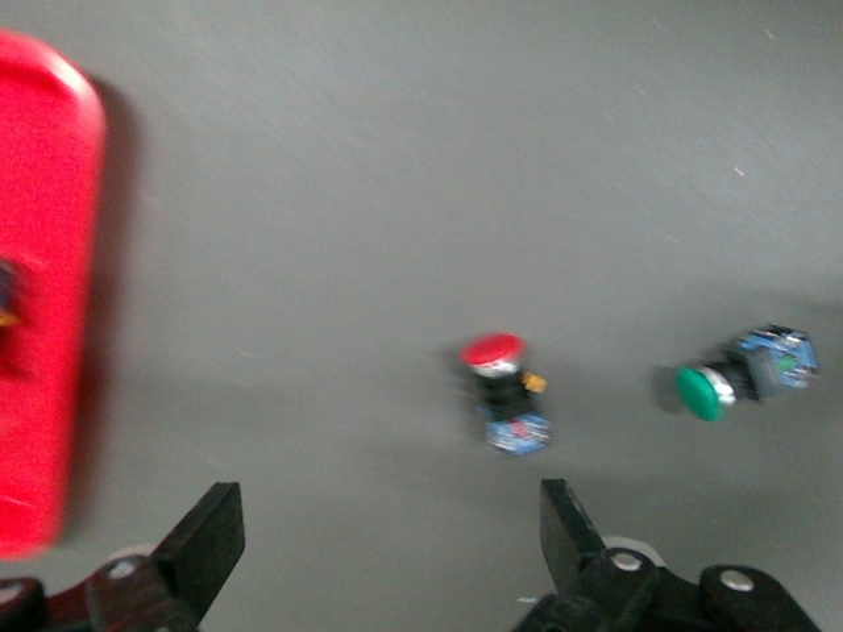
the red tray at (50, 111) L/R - Left.
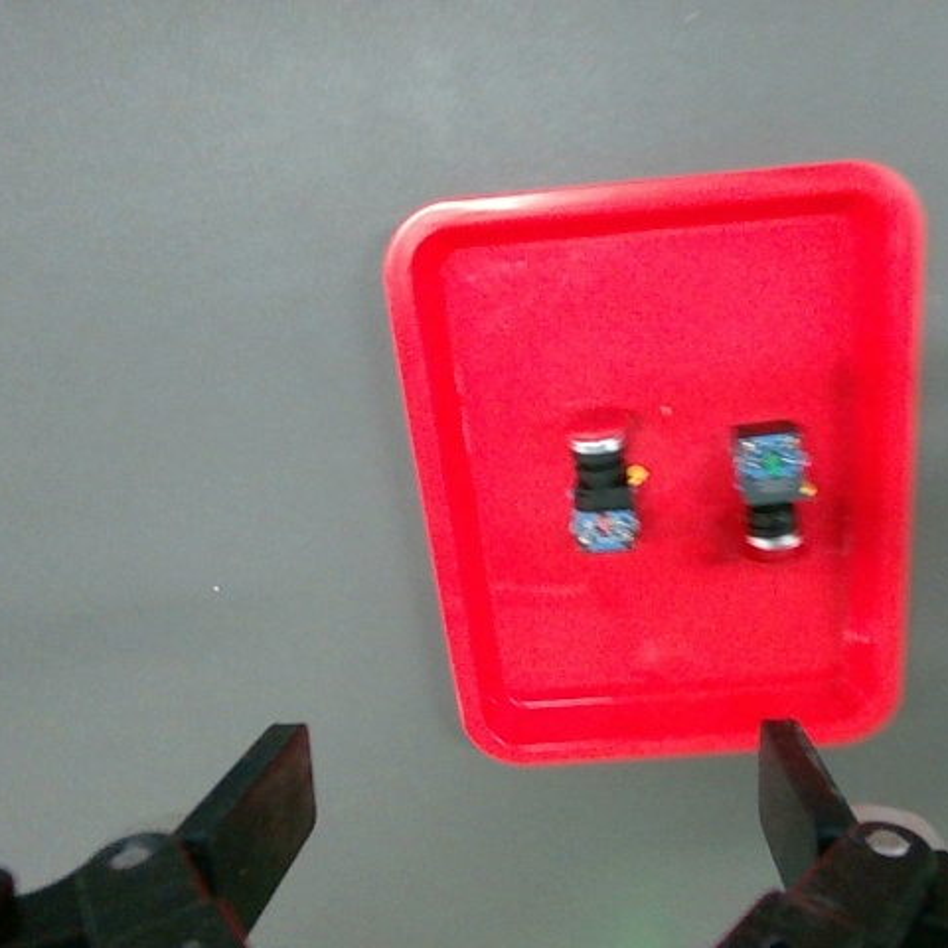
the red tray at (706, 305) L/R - Right.
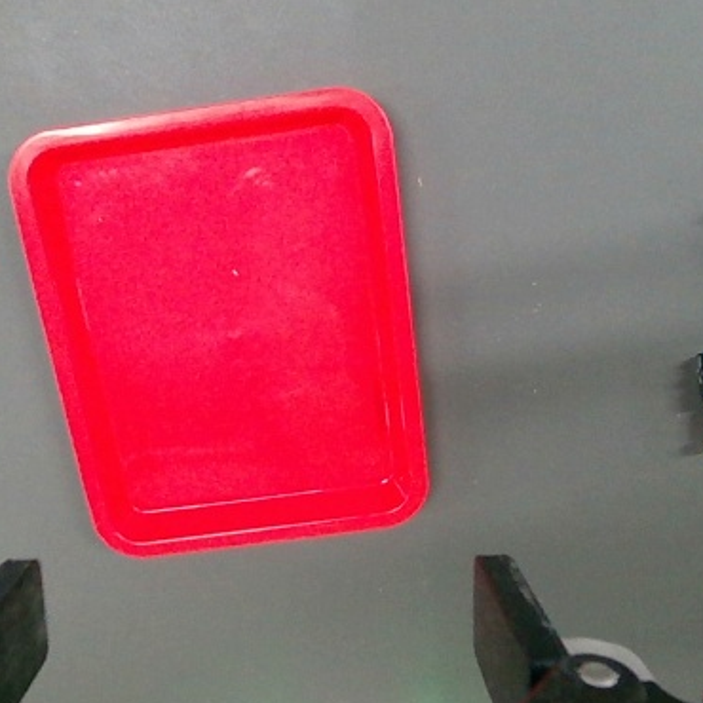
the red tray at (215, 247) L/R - Left.
